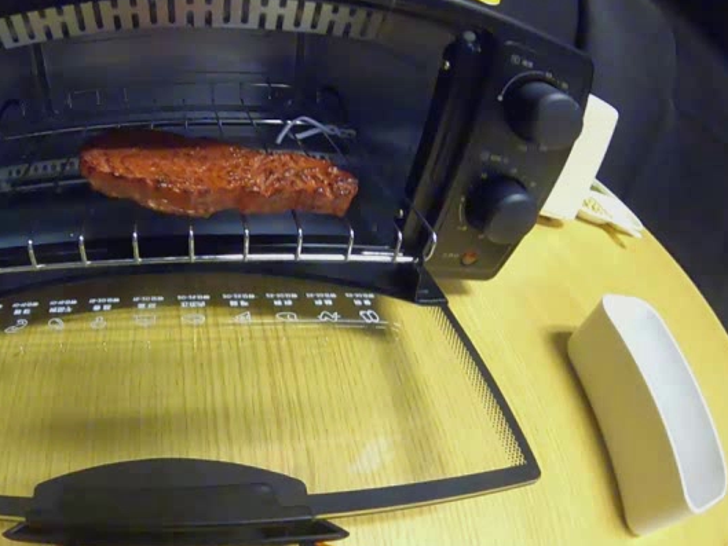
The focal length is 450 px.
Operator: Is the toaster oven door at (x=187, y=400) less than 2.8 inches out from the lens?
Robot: no
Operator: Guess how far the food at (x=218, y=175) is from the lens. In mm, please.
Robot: 163 millimetres.
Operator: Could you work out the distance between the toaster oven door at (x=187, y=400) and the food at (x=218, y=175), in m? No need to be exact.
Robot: Around 0.11 metres, point to point.
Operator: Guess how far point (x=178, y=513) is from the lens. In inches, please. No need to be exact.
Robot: 4 inches, roughly.
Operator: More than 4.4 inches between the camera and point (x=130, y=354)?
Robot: yes
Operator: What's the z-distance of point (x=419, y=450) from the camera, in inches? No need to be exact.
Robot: Depth: 7 inches.
